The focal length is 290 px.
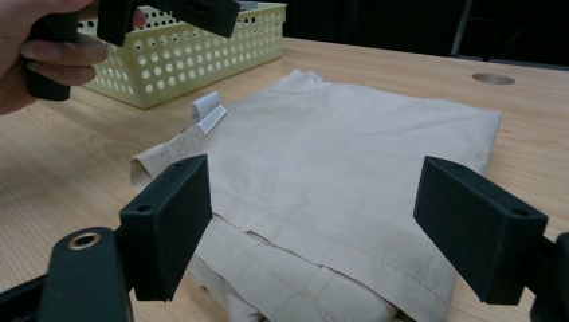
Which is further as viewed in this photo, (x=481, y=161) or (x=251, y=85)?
(x=251, y=85)

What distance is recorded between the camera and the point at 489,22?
1610 millimetres

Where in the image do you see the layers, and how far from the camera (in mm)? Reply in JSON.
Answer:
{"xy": [282, 269], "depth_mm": 126}

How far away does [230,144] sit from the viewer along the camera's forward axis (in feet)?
0.69

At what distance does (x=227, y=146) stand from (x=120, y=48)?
17.8 cm

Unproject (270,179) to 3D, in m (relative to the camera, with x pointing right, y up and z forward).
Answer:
(-0.009, -0.012, 0.184)

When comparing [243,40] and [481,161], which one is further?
[243,40]

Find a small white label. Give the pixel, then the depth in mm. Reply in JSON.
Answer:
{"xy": [212, 116], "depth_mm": 217}

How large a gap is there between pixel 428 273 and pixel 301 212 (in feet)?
0.21

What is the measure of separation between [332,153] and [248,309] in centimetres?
11.9

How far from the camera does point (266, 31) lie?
44.4 cm

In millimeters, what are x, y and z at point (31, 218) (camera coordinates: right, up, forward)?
(-163, -37, 187)

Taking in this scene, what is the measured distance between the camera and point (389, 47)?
6.875ft

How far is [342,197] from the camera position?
0.16m

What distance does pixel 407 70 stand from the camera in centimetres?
42.7

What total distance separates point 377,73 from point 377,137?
246 mm

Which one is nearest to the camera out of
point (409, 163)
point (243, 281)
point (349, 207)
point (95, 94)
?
point (243, 281)

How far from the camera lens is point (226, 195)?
0.553ft

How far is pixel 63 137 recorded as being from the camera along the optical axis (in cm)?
27.9
